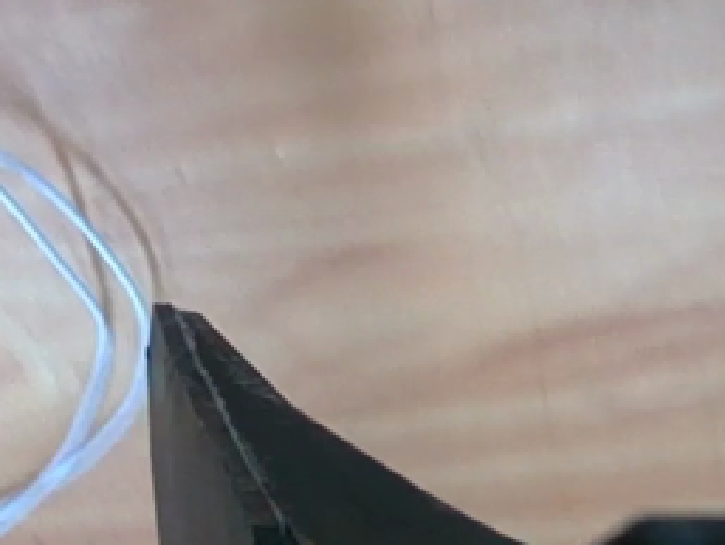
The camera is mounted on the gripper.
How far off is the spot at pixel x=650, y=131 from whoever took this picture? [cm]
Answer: 24
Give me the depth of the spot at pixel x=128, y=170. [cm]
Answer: 24
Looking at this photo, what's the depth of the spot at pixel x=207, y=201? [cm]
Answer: 24
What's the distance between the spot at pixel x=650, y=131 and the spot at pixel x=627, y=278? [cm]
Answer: 3
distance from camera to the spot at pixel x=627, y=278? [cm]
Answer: 25
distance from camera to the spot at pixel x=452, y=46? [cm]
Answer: 23
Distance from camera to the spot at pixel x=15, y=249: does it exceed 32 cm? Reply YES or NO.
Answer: NO
